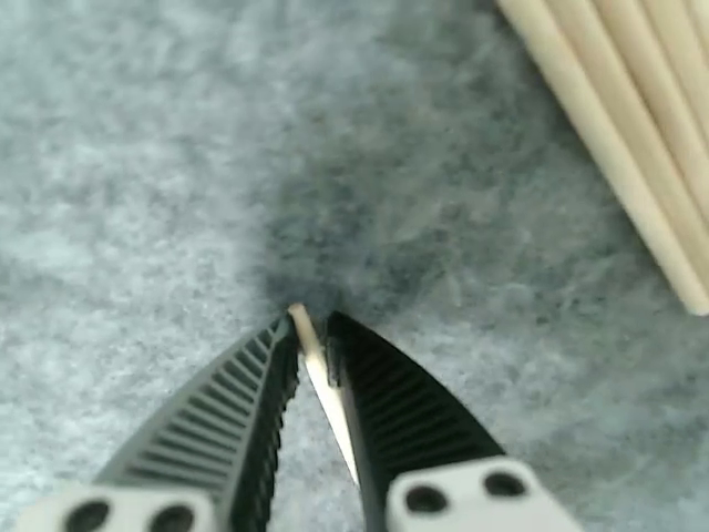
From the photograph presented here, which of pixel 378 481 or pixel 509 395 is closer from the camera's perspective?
pixel 378 481

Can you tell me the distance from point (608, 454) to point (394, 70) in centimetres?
12.1

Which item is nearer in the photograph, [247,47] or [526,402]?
[247,47]

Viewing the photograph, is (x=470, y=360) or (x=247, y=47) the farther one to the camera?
(x=470, y=360)

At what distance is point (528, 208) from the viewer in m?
0.09

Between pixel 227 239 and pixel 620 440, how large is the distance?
11.5 centimetres

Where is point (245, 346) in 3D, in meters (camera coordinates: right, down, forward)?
(-0.019, 0.017, 0.099)

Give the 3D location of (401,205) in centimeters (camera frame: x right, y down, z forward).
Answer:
(1.0, -1.0, 8.9)

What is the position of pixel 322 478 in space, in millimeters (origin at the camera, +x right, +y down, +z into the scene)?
(-6, 59, 137)

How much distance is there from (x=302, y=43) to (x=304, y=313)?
51mm

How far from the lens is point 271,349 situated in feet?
0.32

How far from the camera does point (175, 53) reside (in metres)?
0.07

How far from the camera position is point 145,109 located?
0.08 metres

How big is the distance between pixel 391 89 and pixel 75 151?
0.05 meters

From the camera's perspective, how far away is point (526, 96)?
7.8cm

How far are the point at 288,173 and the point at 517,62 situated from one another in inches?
1.55

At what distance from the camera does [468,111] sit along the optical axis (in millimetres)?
79

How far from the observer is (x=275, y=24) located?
7.2cm

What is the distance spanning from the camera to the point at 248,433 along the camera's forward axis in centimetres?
8.8

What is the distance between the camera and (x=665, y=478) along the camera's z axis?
0.15 meters
